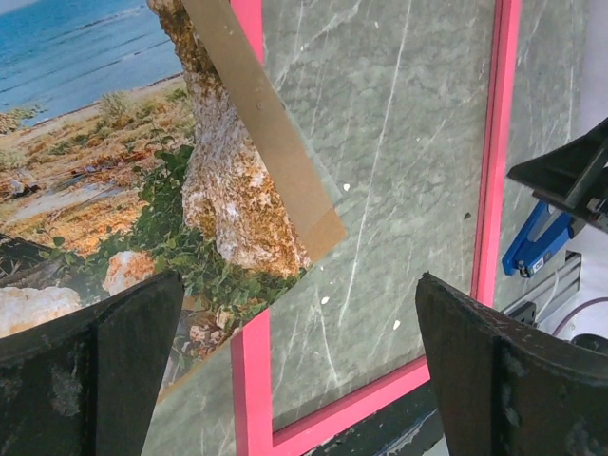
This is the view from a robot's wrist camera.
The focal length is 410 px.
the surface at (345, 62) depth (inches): 12.3
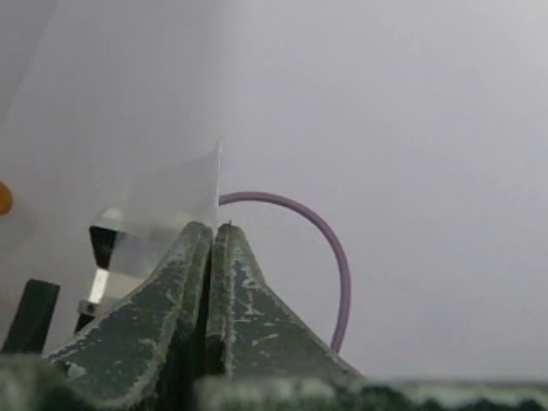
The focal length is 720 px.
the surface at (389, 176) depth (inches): 36.4
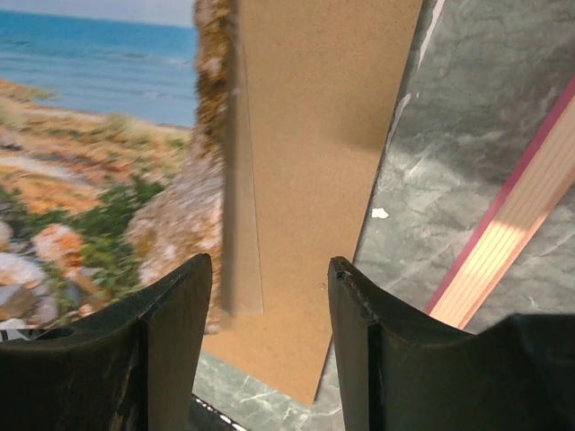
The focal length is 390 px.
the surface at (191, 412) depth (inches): 15.1
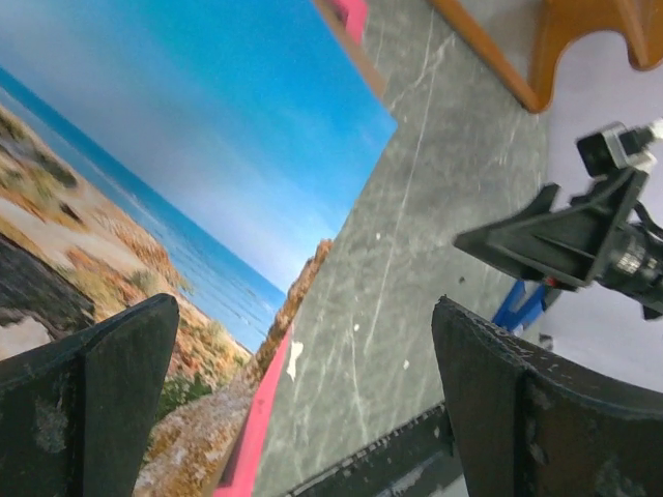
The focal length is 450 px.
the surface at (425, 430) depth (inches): 21.9
